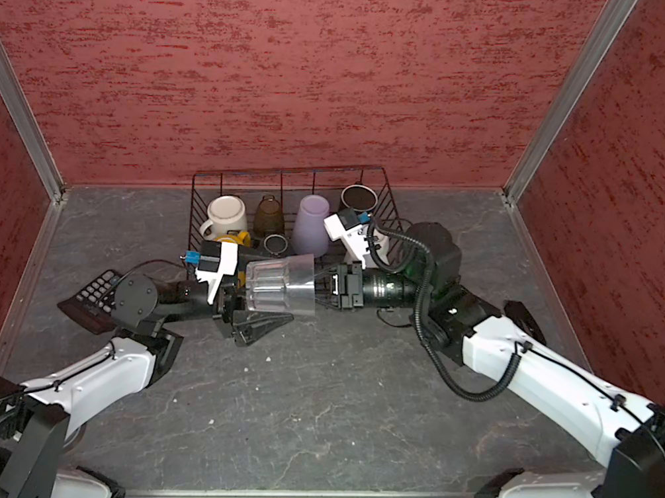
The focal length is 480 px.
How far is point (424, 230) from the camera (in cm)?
61.6
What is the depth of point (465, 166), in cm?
122.8
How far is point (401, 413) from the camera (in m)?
0.880
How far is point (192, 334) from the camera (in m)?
0.975
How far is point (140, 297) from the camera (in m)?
0.591
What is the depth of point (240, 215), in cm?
104.4
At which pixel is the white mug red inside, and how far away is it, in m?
(225, 214), 1.046 m
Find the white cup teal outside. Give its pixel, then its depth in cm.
(276, 243), 95.6 cm
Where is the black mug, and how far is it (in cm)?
(362, 197), 106.4 cm
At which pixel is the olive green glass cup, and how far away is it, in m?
(268, 215), 1.054 m
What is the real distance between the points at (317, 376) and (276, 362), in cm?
8.2
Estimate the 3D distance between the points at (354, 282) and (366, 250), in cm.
7.6
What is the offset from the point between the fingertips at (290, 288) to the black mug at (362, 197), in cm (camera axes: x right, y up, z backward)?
18.3, 15.6, -40.8
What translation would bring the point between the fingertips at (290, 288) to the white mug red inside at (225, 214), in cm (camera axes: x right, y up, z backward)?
-11.9, 11.7, -39.0
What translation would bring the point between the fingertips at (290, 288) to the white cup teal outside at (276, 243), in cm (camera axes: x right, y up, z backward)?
-1.2, 5.6, -29.9
